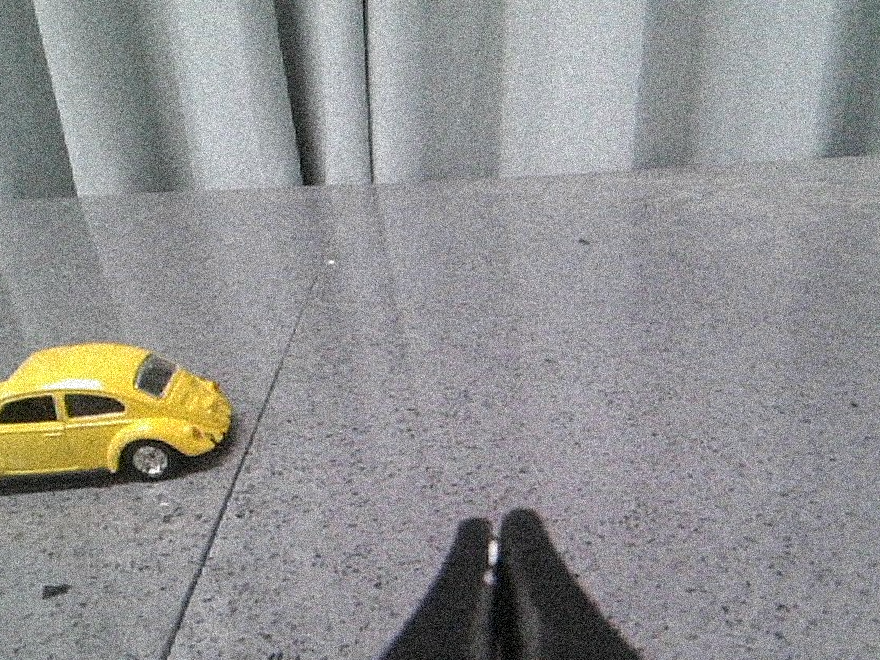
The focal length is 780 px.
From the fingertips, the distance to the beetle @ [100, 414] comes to 207 millimeters.
